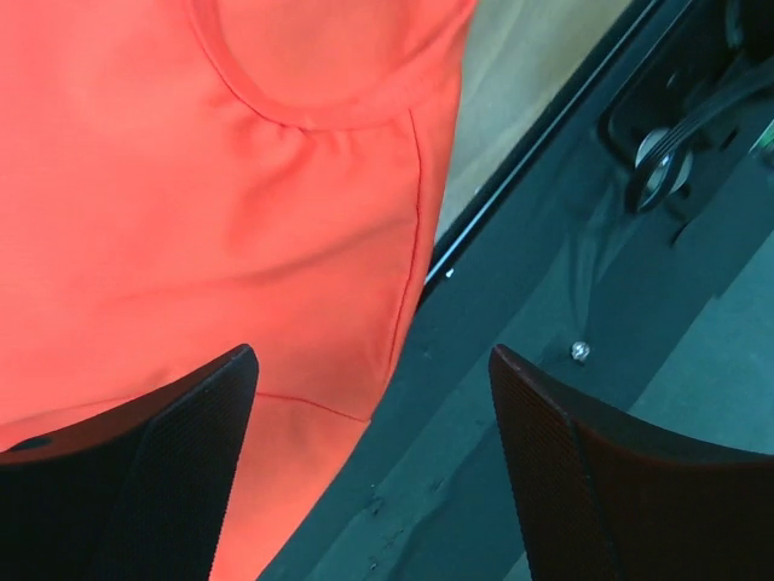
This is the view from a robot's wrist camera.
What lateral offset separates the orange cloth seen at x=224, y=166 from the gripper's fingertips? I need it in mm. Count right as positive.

-58

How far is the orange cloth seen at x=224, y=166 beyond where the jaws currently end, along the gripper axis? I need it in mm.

75

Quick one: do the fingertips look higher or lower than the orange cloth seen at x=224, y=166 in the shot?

lower

